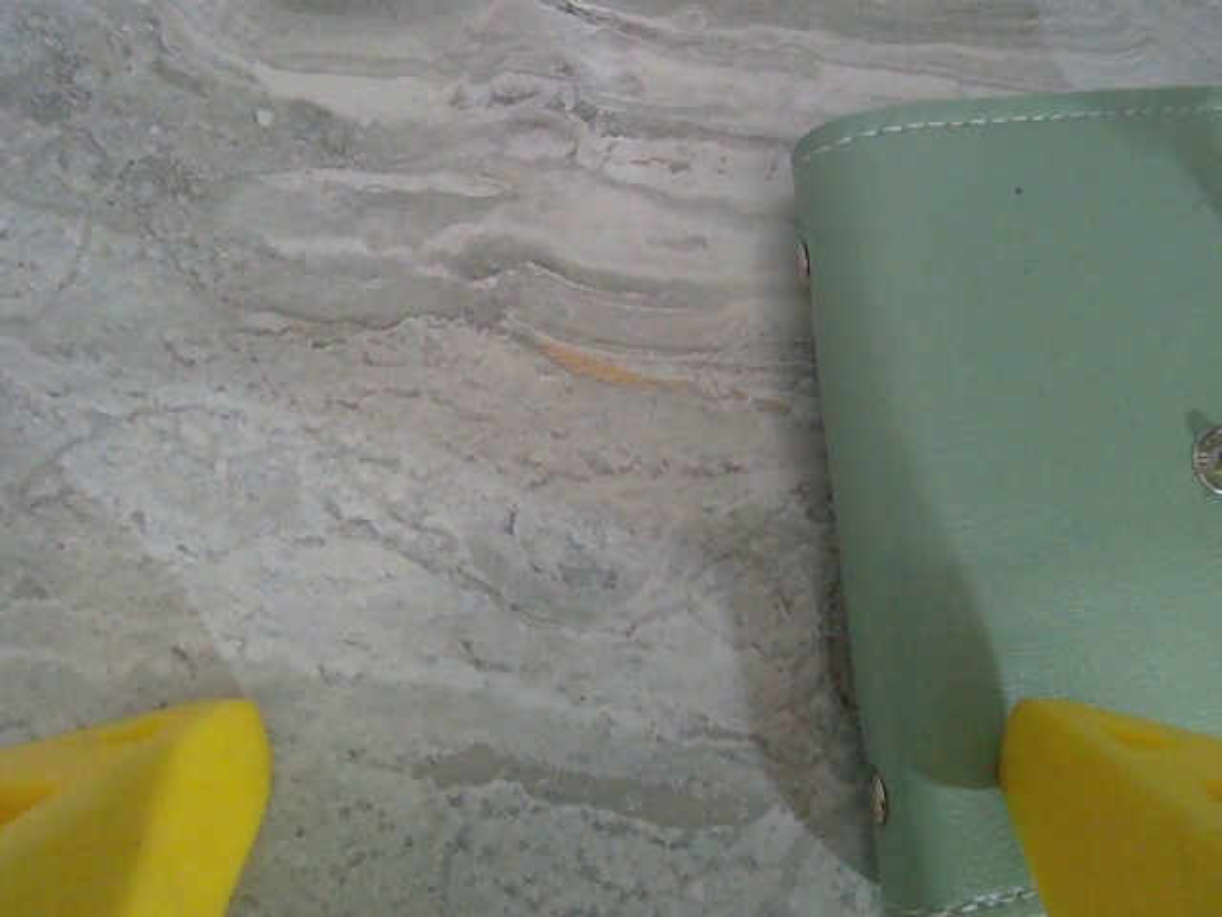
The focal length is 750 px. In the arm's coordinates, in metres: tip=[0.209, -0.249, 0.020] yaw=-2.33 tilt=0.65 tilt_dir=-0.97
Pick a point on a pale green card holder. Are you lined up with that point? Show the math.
Pale green card holder: pixel (1016, 256)
Spot straight below the gripper: (621, 731)
Offset right in the image ≈ 0.049 m
Offset up in the image ≈ 0.062 m
Image right, in the arm's axes = (cos(yaw), sin(yaw)) = (cos(-2.33), sin(-2.33)) = (-0.688, -0.725)
Image up, in the arm's axes = (-sin(yaw), cos(yaw)) = (0.725, -0.688)
Move = offset right × image right + offset up × image up = 0.049 × (-0.688, -0.725) + 0.062 × (0.725, -0.688) = (0.011, -0.078) m
New position = tip + move = (0.209, -0.249) + (0.011, -0.078) = (0.220, -0.327) m
Distance to move = √(0.011² + (-0.078)²) = 0.079 m
Lined up (within 0.02 m)? 0.079 ≥ 0.02, so no
